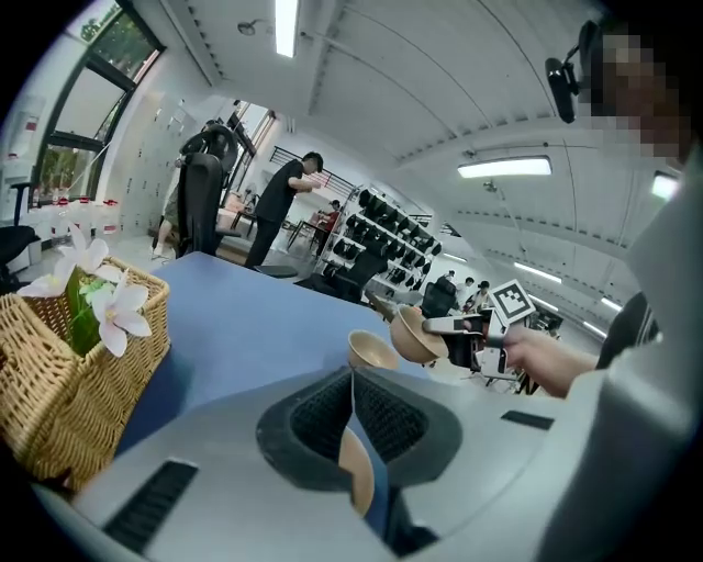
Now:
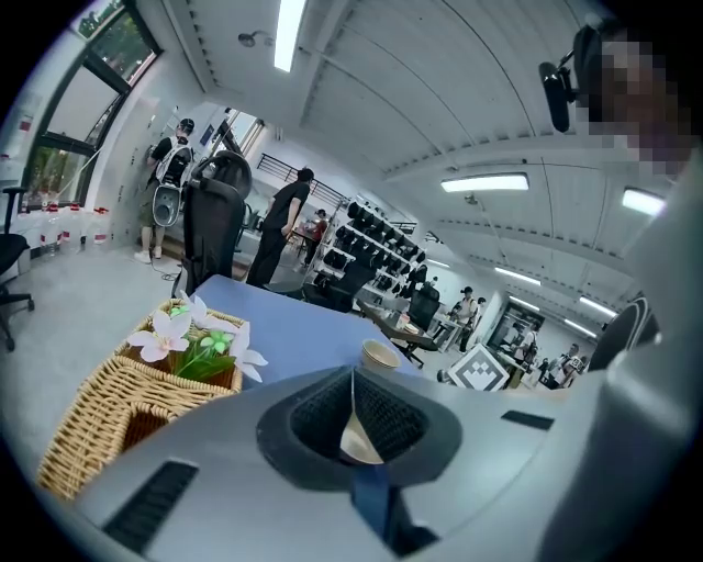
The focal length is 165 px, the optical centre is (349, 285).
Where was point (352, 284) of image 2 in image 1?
[361, 275]
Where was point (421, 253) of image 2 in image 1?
[437, 245]
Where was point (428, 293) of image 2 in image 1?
[444, 287]
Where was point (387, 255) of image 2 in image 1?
[400, 246]
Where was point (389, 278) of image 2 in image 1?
[402, 270]
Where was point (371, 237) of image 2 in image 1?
[384, 227]
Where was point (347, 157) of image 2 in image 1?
[358, 145]
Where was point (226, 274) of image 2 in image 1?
[209, 252]
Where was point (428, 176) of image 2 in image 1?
[444, 161]
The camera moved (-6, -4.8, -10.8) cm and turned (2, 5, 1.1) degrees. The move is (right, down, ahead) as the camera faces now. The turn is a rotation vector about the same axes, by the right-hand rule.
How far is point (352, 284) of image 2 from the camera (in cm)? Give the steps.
Same point in image 1: (361, 275)
Lens distortion: small
Corrected for the turn = (361, 275) rotated by (-2, -5, -1.1) degrees = (346, 281)
Disparity in x = 346 - 352 = -6 px, too small to triangulate
Depth ≈ 200.1 cm
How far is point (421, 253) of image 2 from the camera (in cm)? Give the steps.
Same point in image 1: (437, 245)
Lens distortion: too large to triangulate
Depth ≈ 329.4 cm
